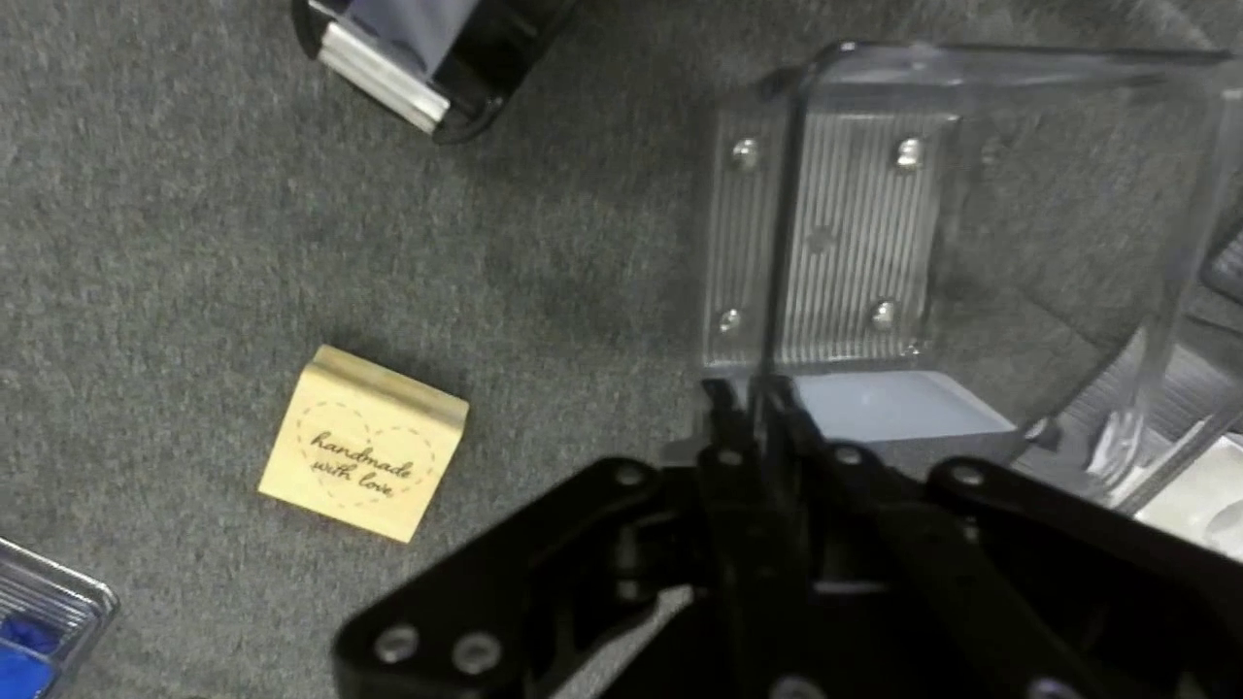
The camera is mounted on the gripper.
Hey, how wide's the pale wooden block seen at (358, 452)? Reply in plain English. The breadth of the pale wooden block seen at (358, 452) is about 5.5 cm.
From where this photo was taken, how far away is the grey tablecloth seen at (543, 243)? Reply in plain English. From where the picture was taken, the grey tablecloth seen at (543, 243) is about 23.1 cm away.
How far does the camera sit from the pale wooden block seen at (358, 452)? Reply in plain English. The z-distance from the camera to the pale wooden block seen at (358, 452) is 24.0 cm.
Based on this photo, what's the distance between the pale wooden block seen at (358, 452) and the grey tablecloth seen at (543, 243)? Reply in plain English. The Euclidean distance from the pale wooden block seen at (358, 452) to the grey tablecloth seen at (543, 243) measures 9.4 cm.
